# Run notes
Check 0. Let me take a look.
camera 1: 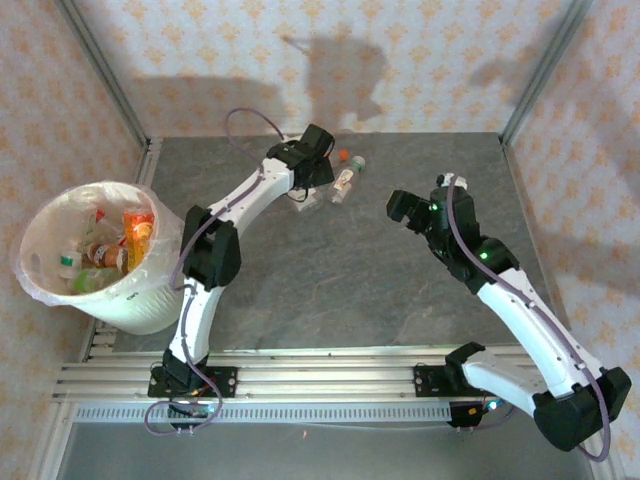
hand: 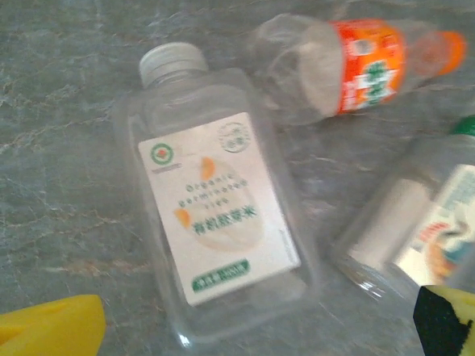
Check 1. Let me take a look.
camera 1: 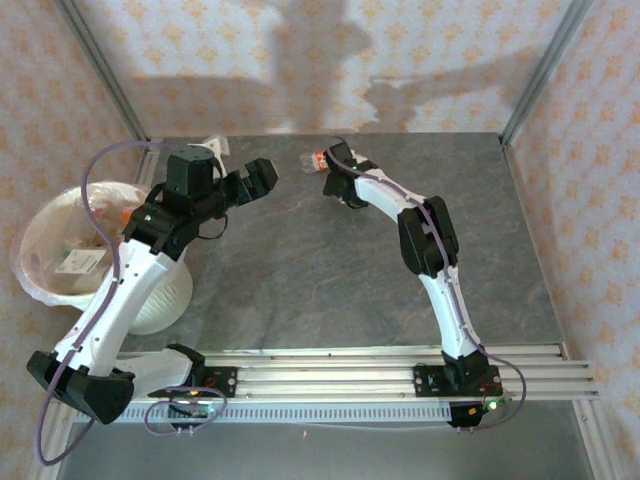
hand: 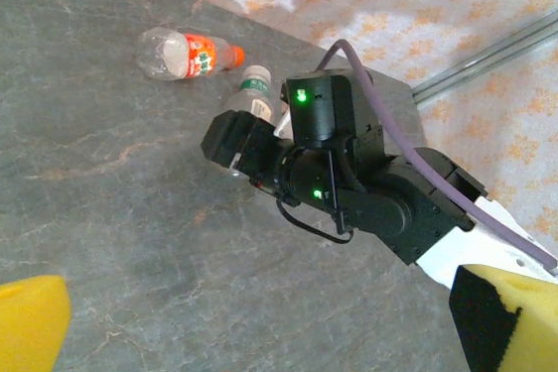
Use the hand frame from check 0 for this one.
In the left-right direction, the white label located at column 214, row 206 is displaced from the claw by 2 centimetres left.
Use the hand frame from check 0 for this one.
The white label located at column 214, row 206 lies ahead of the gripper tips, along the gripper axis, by 7 centimetres.
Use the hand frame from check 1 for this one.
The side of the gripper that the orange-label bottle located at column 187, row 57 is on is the left.
